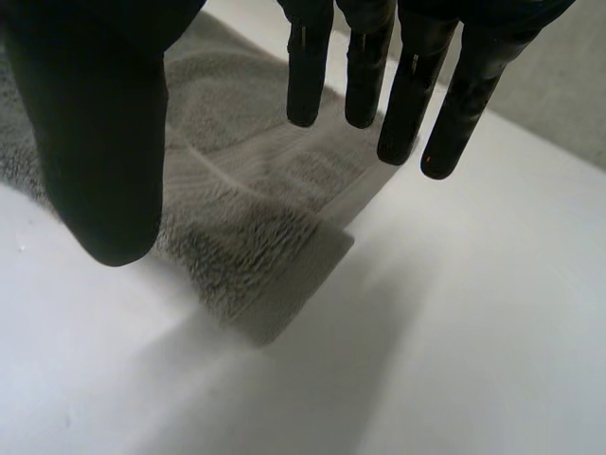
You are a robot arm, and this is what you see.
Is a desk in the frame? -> Yes
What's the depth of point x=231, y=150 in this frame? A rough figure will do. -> The camera sees point x=231, y=150 at a depth of 0.29m.
